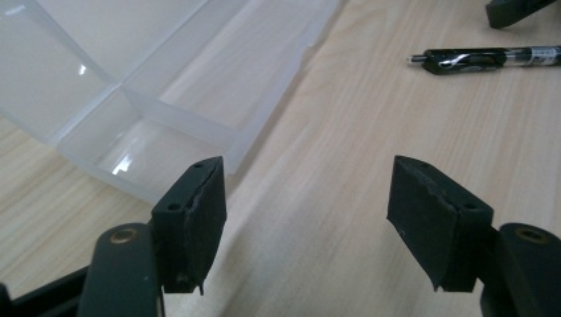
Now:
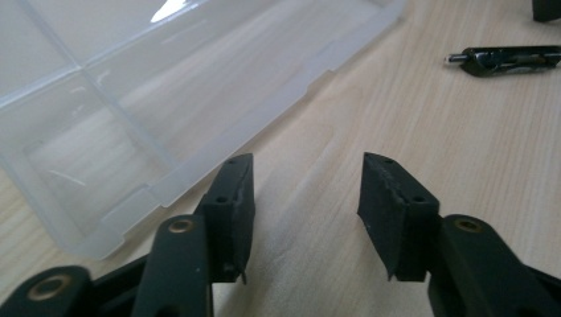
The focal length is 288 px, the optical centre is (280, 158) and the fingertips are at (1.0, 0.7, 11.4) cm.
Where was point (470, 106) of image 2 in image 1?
[427, 99]
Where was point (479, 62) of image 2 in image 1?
[437, 62]
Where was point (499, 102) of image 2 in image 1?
[453, 95]
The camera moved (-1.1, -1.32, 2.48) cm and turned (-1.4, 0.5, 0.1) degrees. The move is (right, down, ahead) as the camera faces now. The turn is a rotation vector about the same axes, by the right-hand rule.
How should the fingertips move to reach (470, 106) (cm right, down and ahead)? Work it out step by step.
Match in image 1: (427, 99)
Lens distortion: small
Without the rotation = (427, 99) rotated by (1.4, -0.5, -0.1) degrees = (425, 92)
Shift in x = 425 − 470 = -45 px
Pixels from centre = 425 − 280 = 145 px
Depth = (focal length × move right − pixels from centre × move ahead) ÷ shift = (288 × (-1.1) − 145 × 2.48) ÷ (-45) = (-316.8 − 359.6) ÷ (-45) = -676.4 ÷ (-45) = 15.0 cm
Right of the camera = (x − centre x) × depth ÷ focal length = (470 − 280) × 15.0 ÷ 288 = 9.9 cm
Down from the camera = (y − centre y) × depth ÷ focal length = (106 − 158) × 15.0 ÷ 288 = -2.7 cm
From the fingertips = (right, down, depth) − fingertips = (9.9, -2.7, 15.0) − (1.0, 0.7, 11.4) = (8.9, -3.4, 3.6) cm
Between the fingers? no
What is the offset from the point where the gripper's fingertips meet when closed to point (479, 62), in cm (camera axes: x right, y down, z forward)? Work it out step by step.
Match in image 1: (437, 62)
Lens distortion: small
Without the rotation = (437, 62) rotated by (1.4, -0.5, -0.1) degrees = (435, 54)
Shift in x = 435 − 479 = -44 px
Pixels from centre = 435 − 280 = 155 px
Depth = (focal length × move right − pixels from centre × move ahead) ÷ shift = (288 × (-1.1) − 155 × 2.48) ÷ (-44) = (-316.8 − 384.4) ÷ (-44) = -701.2 ÷ (-44) = 15.9 cm
Right of the camera ≈ 11.1 cm
Down from the camera ≈ -5.4 cm
From the fingertips = (right, down, depth) − fingertips = (11.1, -5.4, 15.9) − (1.0, 0.7, 11.4) = (10.1, -6.1, 4.5) cm
Between the fingers? no
